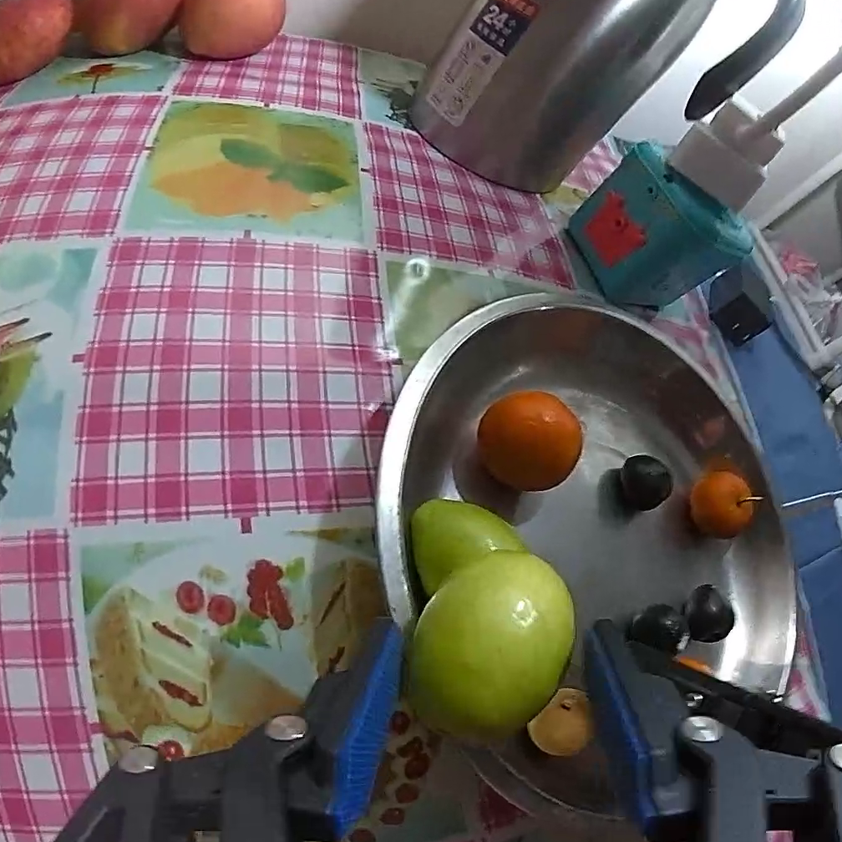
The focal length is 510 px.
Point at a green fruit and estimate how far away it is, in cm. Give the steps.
Position in the image: (489, 644)
Edge pixels: (419, 617), (562, 672)
Span in the image = sqrt((562 - 419)^2 + (672 - 617)^2) = 153 px
Actual span: about 3.6 cm
Distance = focal length * actual span / span in the image = 510 * 3.6 / 153 = 12.0 cm
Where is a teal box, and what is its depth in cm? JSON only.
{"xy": [652, 233], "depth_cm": 25.1}
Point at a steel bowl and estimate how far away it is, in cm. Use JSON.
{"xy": [638, 395], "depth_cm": 26.5}
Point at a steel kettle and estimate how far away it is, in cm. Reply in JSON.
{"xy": [545, 101], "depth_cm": 23.4}
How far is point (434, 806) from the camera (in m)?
0.15
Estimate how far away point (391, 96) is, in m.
0.28
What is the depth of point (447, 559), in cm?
15.6
